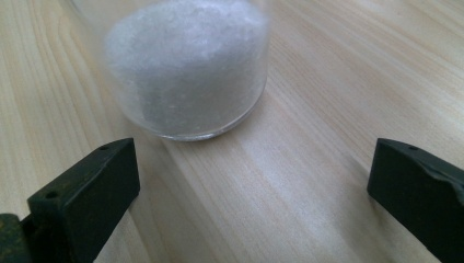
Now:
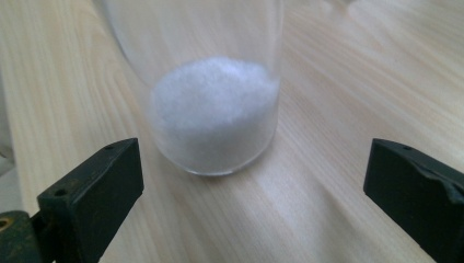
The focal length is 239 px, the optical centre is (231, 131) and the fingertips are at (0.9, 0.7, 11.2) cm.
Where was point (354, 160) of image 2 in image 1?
[355, 121]
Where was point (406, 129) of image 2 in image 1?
[413, 87]
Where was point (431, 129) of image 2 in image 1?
[440, 87]
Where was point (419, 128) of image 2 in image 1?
[427, 86]
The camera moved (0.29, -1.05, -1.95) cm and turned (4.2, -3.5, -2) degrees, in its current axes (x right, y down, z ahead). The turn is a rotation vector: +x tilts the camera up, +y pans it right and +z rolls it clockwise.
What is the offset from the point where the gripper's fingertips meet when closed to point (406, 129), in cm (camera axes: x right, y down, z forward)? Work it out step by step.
Same point in image 1: (413, 87)
Lens distortion: small
Corrected for the turn = (413, 87) rotated by (-4.2, 3.5, 2) degrees = (436, 110)
Disparity in x = 436 - 406 = 30 px
Pixels from centre = 436 - 231 = 205 px
Depth = (focal length · move right - pixels from centre · move ahead) / disparity = (239 · 0.29 - 205 · (-1.95)) / 30 = (69.31 - (-399.75)) / 30 = 469.06 / 30 = 15.6 cm
Right of the camera ≈ 11.6 cm
Down from the camera ≈ -0.1 cm
Offset = (right, down, depth) - fingertips = (11.6, -0.1, 15.6) - (0.9, 0.7, 11.2) = (10.7, -0.8, 4.4) cm
If I closed now, would that point be between the fingertips? no
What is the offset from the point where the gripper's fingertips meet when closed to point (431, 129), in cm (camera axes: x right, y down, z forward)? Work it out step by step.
Same point in image 1: (440, 87)
Lens distortion: small
Corrected for the turn = (440, 87) rotated by (-4.2, 3.5, 2) degrees = (466, 111)
Disparity in x = 466 - 431 = 35 px
Pixels from centre = 466 - 231 = 235 px
Depth = (focal length · move right - pixels from centre · move ahead) / disparity = (239 · 0.29 - 235 · (-1.95)) / 35 = (69.31 - (-458.25)) / 35 = 527.56 / 35 = 15.1 cm
Right of the camera ≈ 12.8 cm
Down from the camera ≈ -0.1 cm
Offset = (right, down, depth) - fingertips = (12.8, -0.1, 15.1) - (0.9, 0.7, 11.2) = (11.9, -0.8, 3.9) cm
If I closed now, would that point be between the fingertips? no
